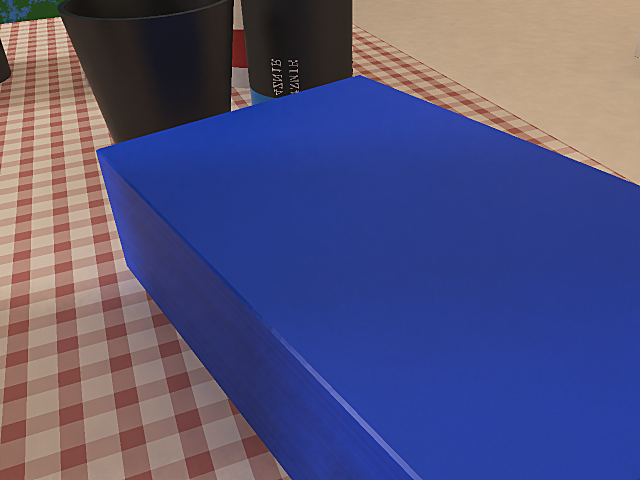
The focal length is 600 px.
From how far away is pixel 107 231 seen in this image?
280 millimetres

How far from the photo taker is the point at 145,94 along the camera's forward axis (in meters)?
0.283

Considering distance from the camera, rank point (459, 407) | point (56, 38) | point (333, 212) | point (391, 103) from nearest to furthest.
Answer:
point (459, 407), point (333, 212), point (391, 103), point (56, 38)

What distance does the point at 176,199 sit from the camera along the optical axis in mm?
191

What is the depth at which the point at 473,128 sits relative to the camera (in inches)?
8.98

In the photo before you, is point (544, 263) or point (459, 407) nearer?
point (459, 407)

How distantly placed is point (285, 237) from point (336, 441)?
0.062m

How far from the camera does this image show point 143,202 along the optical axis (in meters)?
0.194

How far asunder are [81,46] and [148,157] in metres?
0.098

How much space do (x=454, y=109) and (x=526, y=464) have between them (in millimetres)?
312

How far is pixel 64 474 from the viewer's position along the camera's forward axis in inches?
6.79

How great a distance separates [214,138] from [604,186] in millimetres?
138

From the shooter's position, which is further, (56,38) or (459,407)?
(56,38)

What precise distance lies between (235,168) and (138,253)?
54 millimetres

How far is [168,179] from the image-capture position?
202 mm

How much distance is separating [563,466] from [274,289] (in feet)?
0.250

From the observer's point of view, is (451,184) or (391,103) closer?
(451,184)

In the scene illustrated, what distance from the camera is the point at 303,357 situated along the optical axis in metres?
0.131

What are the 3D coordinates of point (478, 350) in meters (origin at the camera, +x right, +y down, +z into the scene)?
(0.035, 0.024, 0.131)

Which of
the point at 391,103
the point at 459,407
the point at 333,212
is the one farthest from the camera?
the point at 391,103

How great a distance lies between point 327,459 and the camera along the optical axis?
138 millimetres

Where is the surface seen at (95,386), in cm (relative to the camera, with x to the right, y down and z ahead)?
(-7.5, 4.9, 20.0)

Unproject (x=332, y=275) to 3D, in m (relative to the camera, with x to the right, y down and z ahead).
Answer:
(0.003, 0.009, 0.155)
